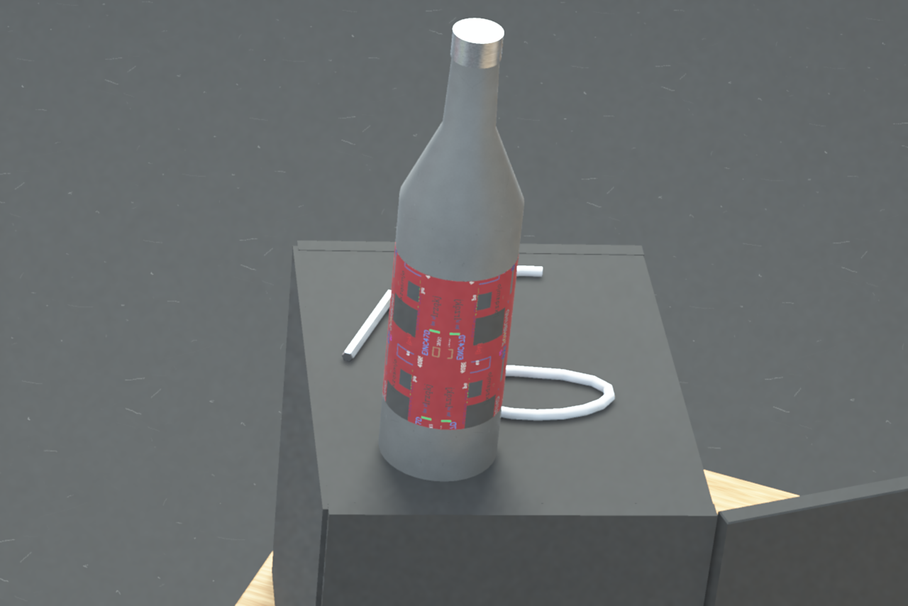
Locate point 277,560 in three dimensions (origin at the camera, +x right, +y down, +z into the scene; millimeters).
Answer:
(-129, 188, 2341)

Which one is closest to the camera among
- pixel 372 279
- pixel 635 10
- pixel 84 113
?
pixel 372 279

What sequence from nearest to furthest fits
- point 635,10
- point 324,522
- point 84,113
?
point 324,522
point 84,113
point 635,10

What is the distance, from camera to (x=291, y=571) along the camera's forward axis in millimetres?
2209

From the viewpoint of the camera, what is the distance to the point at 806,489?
11.753ft

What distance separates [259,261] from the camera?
3.883 m

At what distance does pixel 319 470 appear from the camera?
2.018 m

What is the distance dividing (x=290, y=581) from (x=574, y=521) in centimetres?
29.3

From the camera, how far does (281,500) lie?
2.309 metres

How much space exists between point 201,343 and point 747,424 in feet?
2.094

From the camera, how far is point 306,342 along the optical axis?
2136 mm

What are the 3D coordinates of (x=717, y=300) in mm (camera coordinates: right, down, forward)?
(320, -3, 3895)

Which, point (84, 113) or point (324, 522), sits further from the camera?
point (84, 113)

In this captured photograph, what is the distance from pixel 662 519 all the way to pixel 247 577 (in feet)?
4.632

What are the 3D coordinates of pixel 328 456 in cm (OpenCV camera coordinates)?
(-7.9, 9.7, 203.0)

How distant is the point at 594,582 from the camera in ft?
6.663

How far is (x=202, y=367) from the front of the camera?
3.686m

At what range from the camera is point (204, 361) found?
3.696 metres

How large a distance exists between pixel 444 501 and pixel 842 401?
179.2 cm

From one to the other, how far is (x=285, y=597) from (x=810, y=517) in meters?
0.419

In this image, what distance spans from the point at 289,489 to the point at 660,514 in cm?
33.3

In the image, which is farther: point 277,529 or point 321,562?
point 277,529
